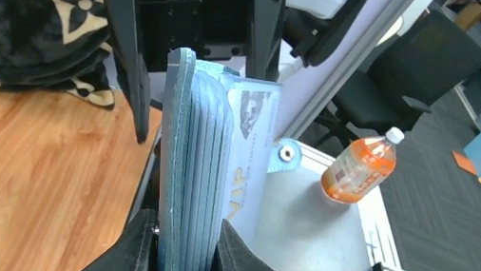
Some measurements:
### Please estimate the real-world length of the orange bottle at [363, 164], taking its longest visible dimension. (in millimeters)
206 mm

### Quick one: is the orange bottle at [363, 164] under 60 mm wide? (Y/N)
N

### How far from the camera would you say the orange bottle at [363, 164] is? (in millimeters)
858 mm

